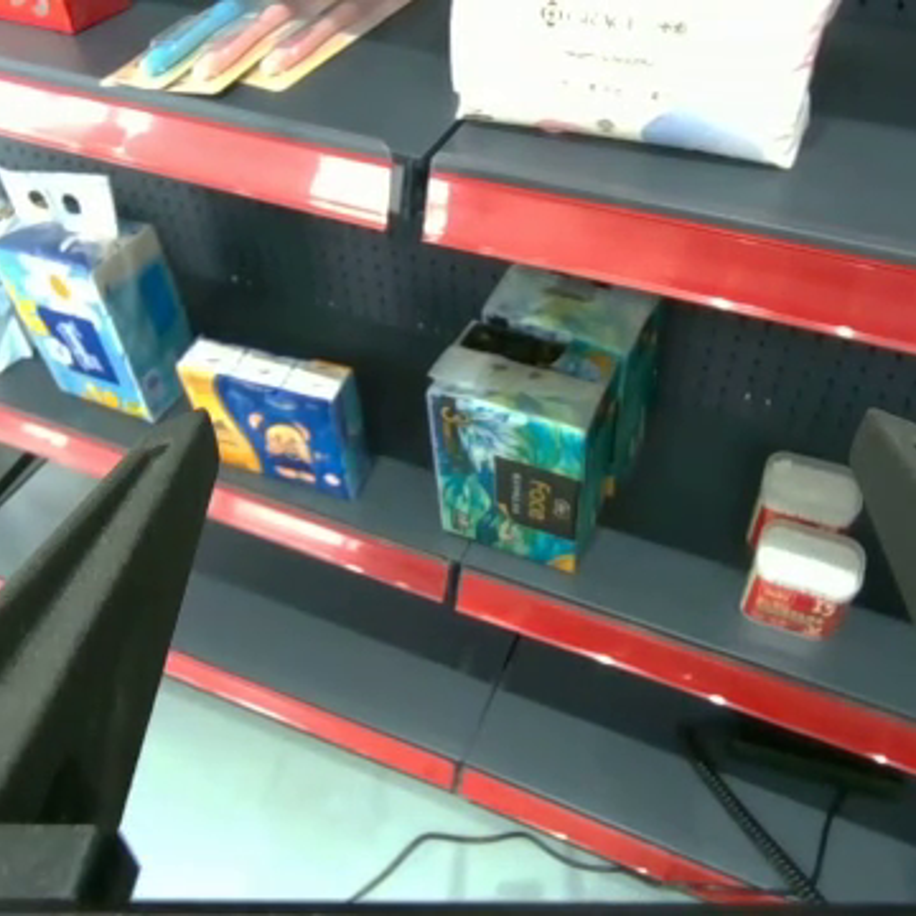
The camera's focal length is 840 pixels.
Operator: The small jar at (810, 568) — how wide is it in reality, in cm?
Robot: 7.8 cm.
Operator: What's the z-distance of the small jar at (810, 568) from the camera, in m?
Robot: 0.658 m.
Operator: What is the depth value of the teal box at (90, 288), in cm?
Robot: 73.2 cm.
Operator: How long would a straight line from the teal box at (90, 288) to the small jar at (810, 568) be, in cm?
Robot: 64.7 cm.
